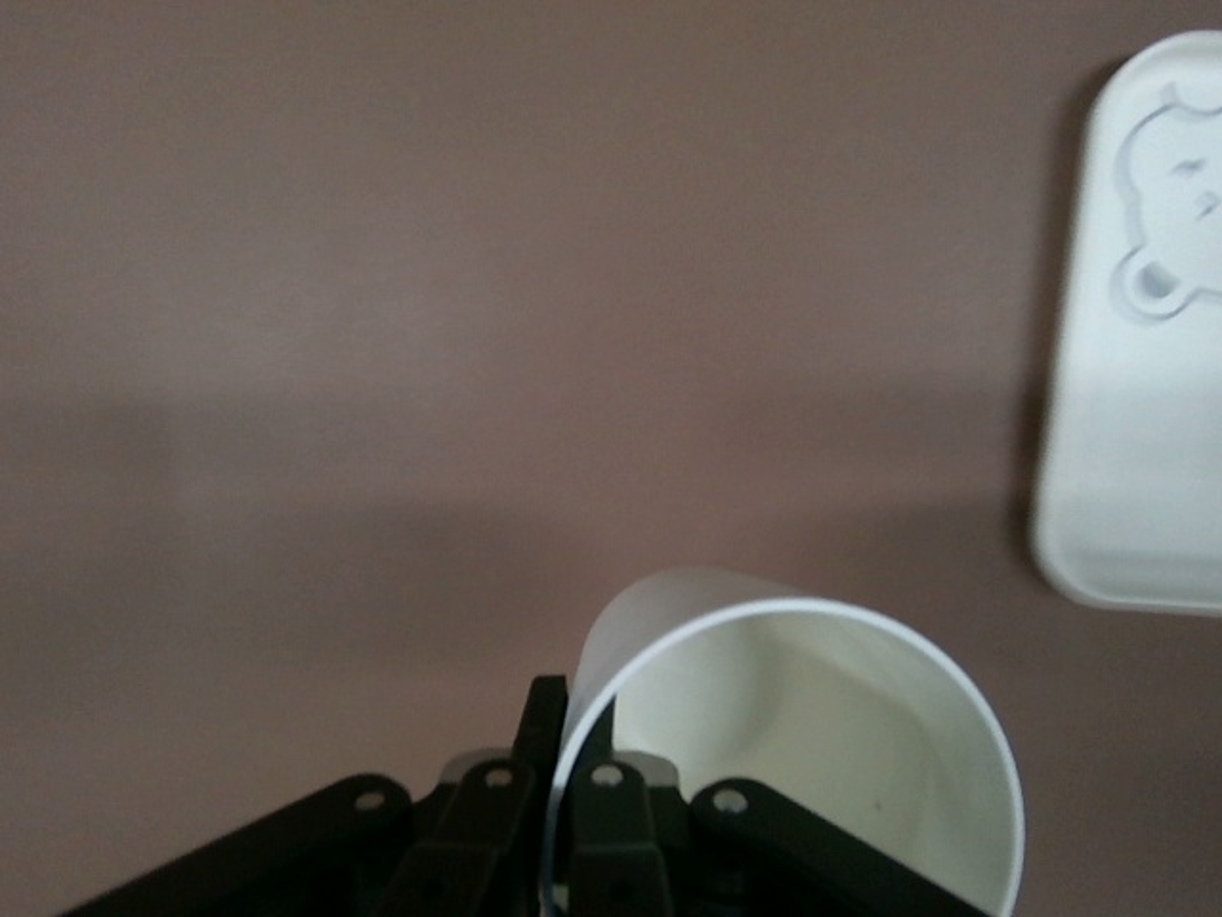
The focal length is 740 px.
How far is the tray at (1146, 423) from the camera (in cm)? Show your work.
Actual size ≈ 21.5 cm
Opposite edges: (1126, 62), (1126, 608)
Size in pixels = 608 − 62 = 546 px
Distance = focal length × actual size / size in pixels = 740 × 21.5 / 546 = 29.1 cm
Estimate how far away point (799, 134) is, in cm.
29.9
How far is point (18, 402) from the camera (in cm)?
34.0
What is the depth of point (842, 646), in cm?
18.0
